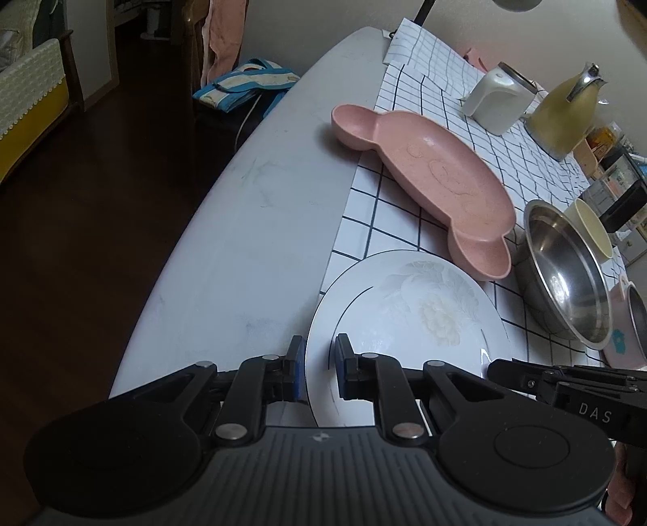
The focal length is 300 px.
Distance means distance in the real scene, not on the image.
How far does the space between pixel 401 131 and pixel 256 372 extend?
33.9 cm

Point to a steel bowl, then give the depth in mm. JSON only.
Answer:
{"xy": [566, 275], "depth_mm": 310}

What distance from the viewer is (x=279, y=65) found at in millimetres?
914

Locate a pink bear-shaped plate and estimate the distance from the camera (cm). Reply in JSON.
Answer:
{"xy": [437, 178], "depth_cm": 32.9}

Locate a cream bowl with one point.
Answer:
(590, 226)

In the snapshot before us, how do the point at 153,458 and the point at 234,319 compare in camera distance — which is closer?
the point at 153,458

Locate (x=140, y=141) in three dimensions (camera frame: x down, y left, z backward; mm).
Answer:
(-638, 892, -1221)

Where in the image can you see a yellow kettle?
(562,109)

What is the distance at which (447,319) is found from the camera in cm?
19.8

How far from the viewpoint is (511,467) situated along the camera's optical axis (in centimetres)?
4.1

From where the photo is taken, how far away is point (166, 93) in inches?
57.46

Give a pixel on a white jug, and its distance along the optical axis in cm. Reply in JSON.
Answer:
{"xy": [497, 96], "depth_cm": 41.2}

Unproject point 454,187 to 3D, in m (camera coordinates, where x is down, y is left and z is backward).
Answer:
(-0.100, -0.163, -0.330)

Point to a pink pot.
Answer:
(631, 323)

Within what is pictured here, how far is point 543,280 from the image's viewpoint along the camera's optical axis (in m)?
0.222

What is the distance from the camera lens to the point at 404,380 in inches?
3.36

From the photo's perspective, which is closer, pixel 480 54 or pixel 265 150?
pixel 265 150

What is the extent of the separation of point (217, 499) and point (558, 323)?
31.2cm

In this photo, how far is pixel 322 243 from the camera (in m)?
0.242

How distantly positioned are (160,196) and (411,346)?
1.215 meters

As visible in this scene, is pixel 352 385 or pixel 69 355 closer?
pixel 352 385

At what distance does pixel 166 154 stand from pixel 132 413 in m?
1.455

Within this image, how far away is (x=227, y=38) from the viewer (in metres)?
0.718
